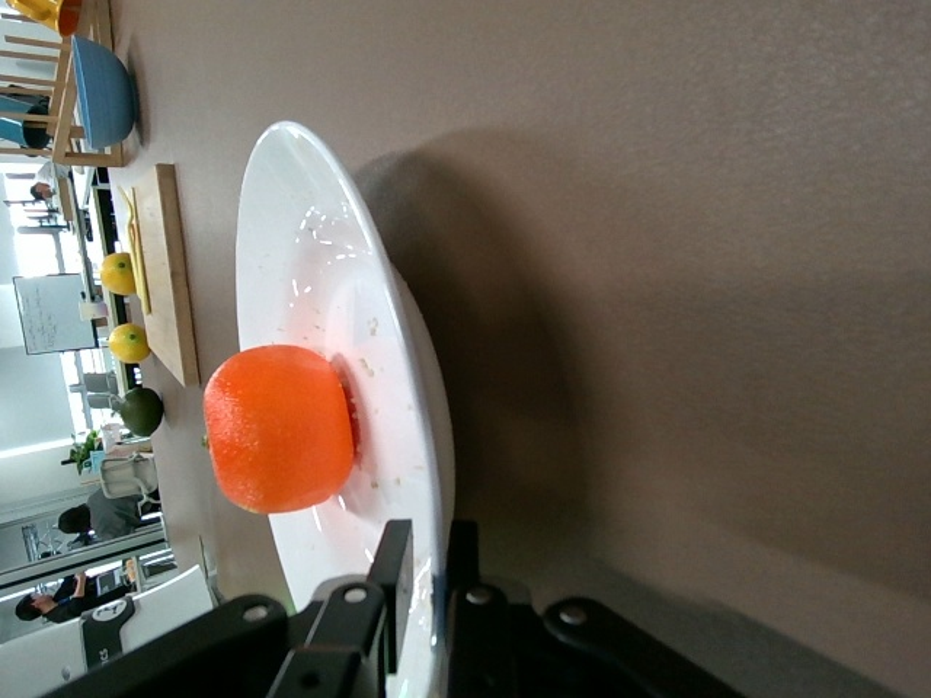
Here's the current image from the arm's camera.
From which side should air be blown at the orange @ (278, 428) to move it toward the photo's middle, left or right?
Left.
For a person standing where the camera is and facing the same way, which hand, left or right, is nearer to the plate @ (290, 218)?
Left.
